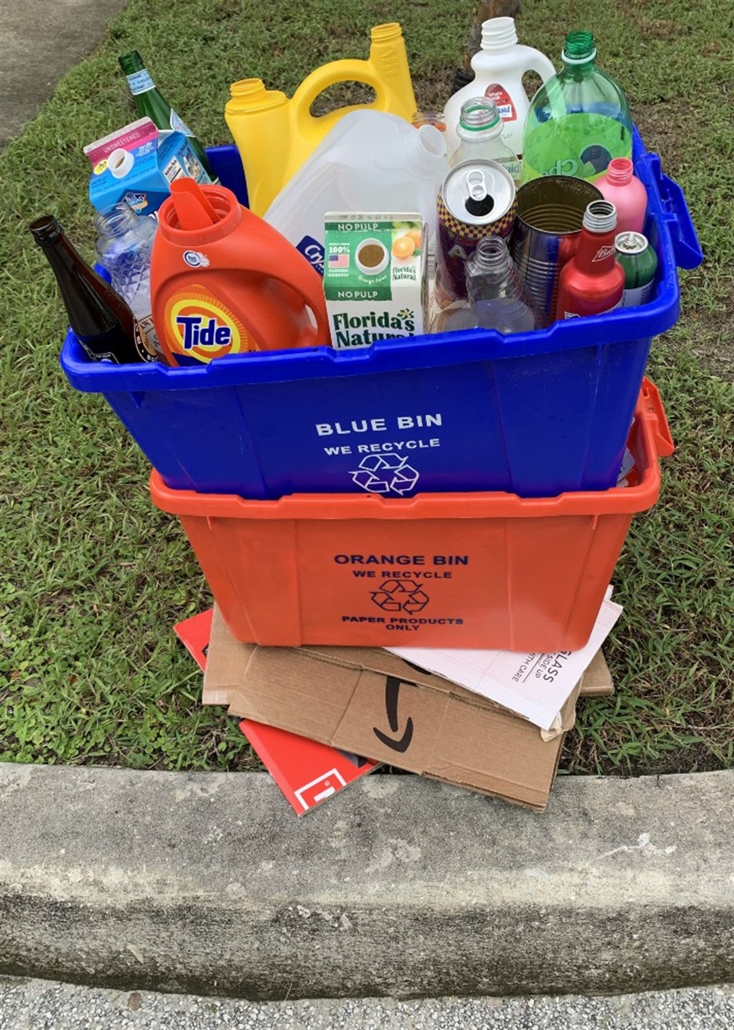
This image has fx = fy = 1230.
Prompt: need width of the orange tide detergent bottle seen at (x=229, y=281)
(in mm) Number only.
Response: 173

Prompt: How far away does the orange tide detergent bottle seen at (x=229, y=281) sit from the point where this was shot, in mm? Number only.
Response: 1035

